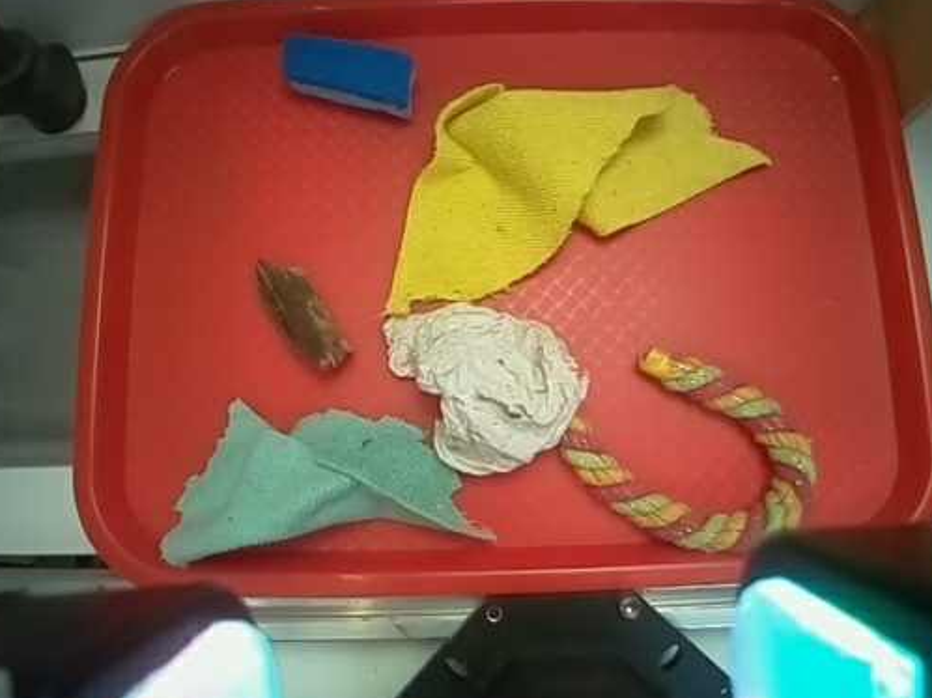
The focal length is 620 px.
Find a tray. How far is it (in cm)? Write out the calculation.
Position in the image: (189, 200)
Edges: (84, 300), (922, 281)
Size in pixels = √((922 − 84)² + (300 − 281)²) = 838 px
True size ≈ 40.6 cm
Distance = focal length × true size ÷ size in pixels = 620 × 40.6 ÷ 838 = 30.0 cm
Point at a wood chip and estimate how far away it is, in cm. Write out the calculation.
Position in the image: (303, 312)
Edges: (277, 326), (322, 299)
Size in pixels = √((322 − 277)² + (326 − 299)²) = 52 px
True size ≈ 2.4 cm
Distance = focal length × true size ÷ size in pixels = 620 × 2.4 ÷ 52 = 28.6 cm
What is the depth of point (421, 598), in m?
0.28
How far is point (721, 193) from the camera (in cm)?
30.7
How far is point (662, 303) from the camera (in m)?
0.30
